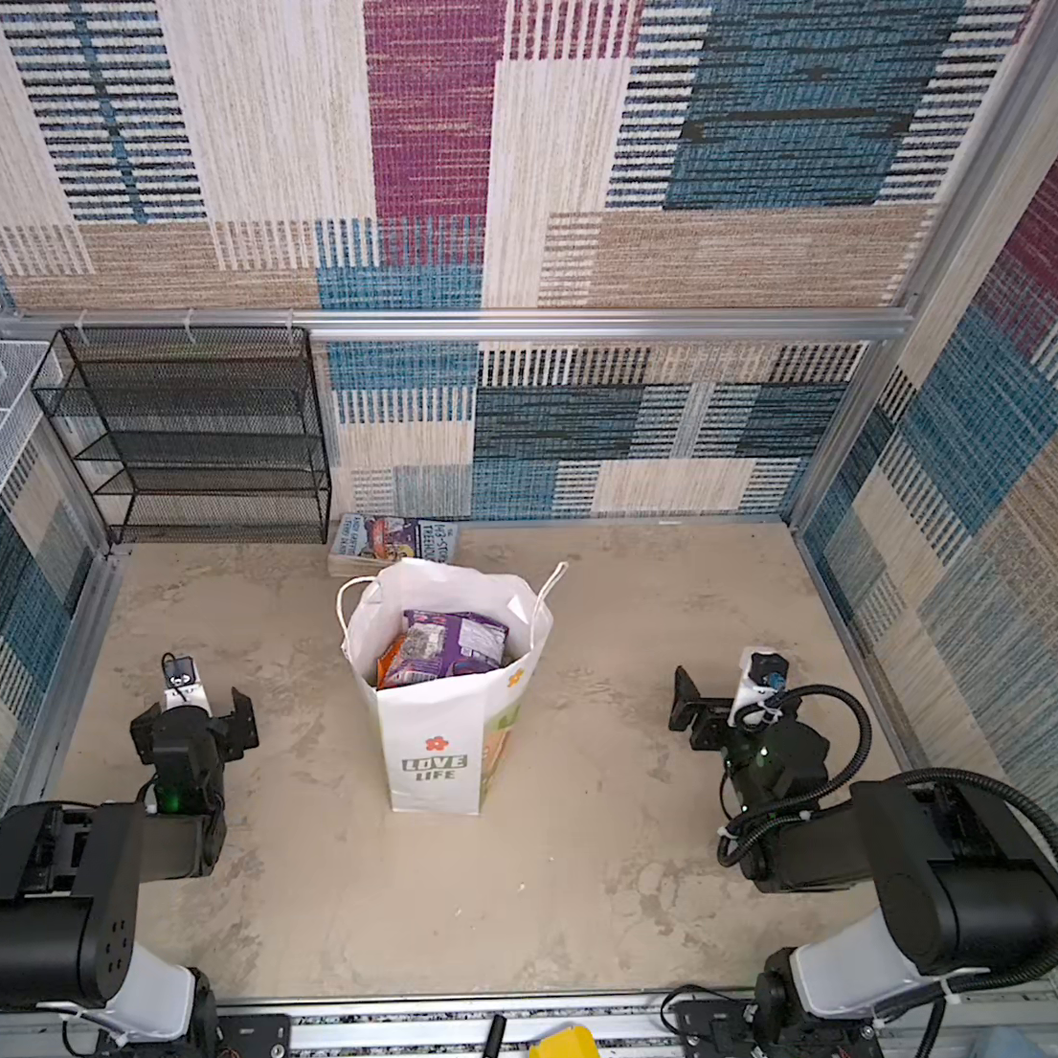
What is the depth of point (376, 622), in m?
0.850
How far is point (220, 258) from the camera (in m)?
0.915
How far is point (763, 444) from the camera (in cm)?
118.3
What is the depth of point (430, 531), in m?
1.207
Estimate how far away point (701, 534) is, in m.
1.233
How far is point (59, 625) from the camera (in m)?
1.134
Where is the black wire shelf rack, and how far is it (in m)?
(144, 409), 1.081 m
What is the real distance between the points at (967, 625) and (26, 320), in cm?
125.5
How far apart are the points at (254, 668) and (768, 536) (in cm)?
88.5
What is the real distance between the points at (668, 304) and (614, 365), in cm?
10.8
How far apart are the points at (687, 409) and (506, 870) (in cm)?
74.2
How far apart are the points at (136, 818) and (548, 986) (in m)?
0.518
